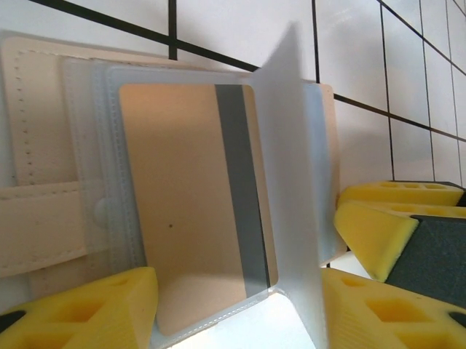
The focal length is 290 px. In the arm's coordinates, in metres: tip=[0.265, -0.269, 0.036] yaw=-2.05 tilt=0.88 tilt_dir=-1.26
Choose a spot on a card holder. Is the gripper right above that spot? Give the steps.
Card holder: pixel (36, 145)
Spot straight below the gripper: (203, 272)
Error right in the picture ≈ -0.054 m
Error up in the picture ≈ 0.043 m
Picture right, in the arm's axes = (cos(yaw), sin(yaw)) = (cos(-2.05), sin(-2.05)) = (-0.461, -0.887)
Picture up, in the arm's axes = (-sin(yaw), cos(yaw)) = (0.887, -0.461)
Move = error right × picture right + error up × picture up = -0.054 × (-0.461, -0.887) + 0.043 × (0.887, -0.461) = (0.063, 0.028) m
Target = tip + move = (0.265, -0.269) + (0.063, 0.028) = (0.328, -0.241) m
Distance to move = √(0.063² + 0.028²) = 0.069 m
Lined up (within 0.02 m)? 0.069 ≥ 0.02, so no
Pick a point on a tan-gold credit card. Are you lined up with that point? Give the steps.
Tan-gold credit card: pixel (183, 196)
Spot straight below the gripper: (203, 272)
Error right in the picture ≈ -0.010 m
Error up in the picture ≈ 0.028 m
Picture right, in the arm's axes = (cos(yaw), sin(yaw)) = (cos(-2.05), sin(-2.05)) = (-0.461, -0.887)
Picture up, in the arm's axes = (-sin(yaw), cos(yaw)) = (0.887, -0.461)
Move = error right × picture right + error up × picture up = -0.010 × (-0.461, -0.887) + 0.028 × (0.887, -0.461) = (0.029, -0.004) m
Target = tip + move = (0.265, -0.269) + (0.029, -0.004) = (0.294, -0.273) m
Distance to move = √(0.029² + (-0.004)²) = 0.029 m
Lined up (within 0.02 m)? 0.029 ≥ 0.02, so no
